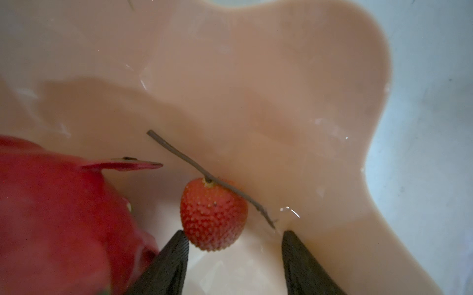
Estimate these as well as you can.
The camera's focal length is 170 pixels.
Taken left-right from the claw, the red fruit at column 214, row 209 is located 1.2 centimeters to the left.
